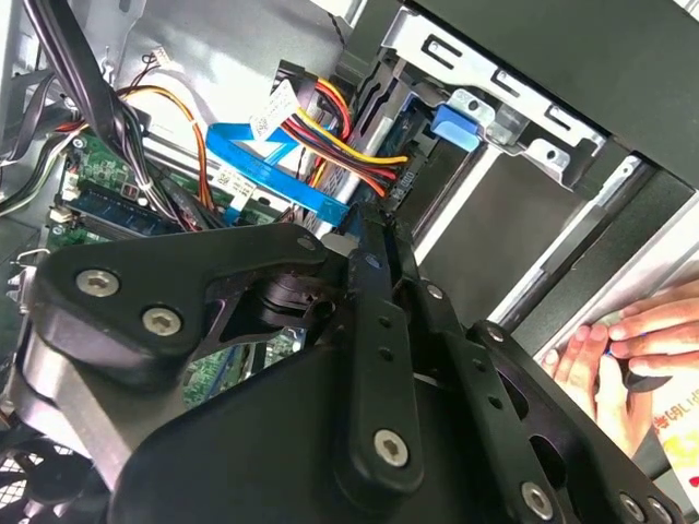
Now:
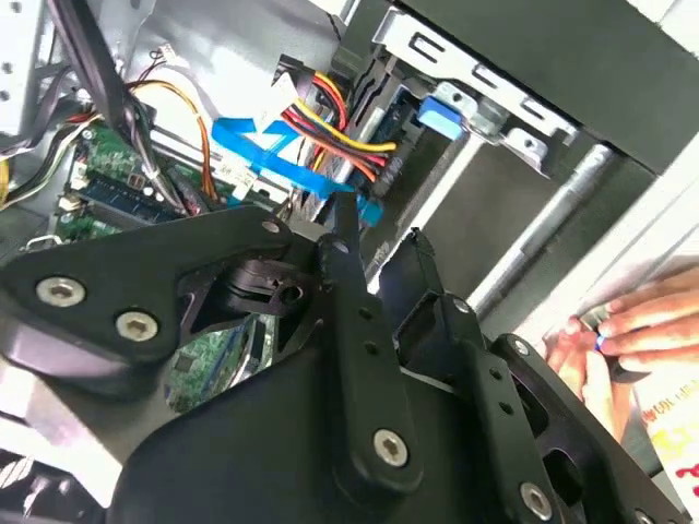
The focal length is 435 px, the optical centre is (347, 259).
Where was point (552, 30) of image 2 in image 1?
[581, 30]
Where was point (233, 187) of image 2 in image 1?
[231, 197]
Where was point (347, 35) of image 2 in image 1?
[353, 38]
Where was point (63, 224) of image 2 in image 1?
[55, 236]
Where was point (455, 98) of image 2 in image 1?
[472, 106]
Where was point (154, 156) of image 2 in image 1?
[147, 166]
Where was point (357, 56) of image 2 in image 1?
[363, 61]
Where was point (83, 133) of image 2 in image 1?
[74, 142]
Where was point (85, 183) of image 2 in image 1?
[77, 195]
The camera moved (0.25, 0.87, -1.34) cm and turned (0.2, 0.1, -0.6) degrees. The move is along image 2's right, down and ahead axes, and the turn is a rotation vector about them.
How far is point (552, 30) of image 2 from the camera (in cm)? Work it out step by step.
In image 1: (581, 30)
Lens distortion: small
Corrected for the turn = (581, 30) rotated by (-0.2, -0.1, 0.6) degrees = (582, 35)
Shift in x = 582 − 552 = 30 px
Pixels from centre = 582 − 347 = 235 px
Depth = (focal length × move right − pixels from centre × move ahead) / shift = (435 × 0.25 − 235 × (-1.34)) / 30 = (108.75 − (-314.9)) / 30 = 423.65 / 30 = 14.1 cm
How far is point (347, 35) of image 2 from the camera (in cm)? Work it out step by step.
In image 1: (353, 38)
Lens distortion: small
Corrected for the turn = (353, 38) rotated by (-0.2, -0.1, 0.6) degrees = (355, 40)
Shift in x = 355 − 347 = 8 px, too small to triangulate
Depth by eye ≈ 13.8 cm
